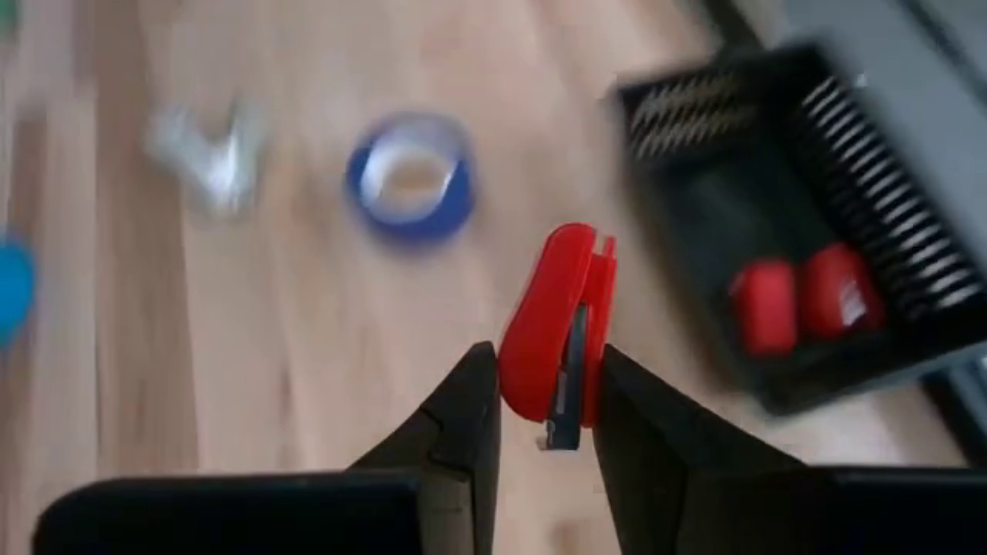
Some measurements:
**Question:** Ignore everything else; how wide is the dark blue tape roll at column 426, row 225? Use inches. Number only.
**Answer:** 2.4

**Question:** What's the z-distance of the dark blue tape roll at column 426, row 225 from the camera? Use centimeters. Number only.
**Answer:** 23.5

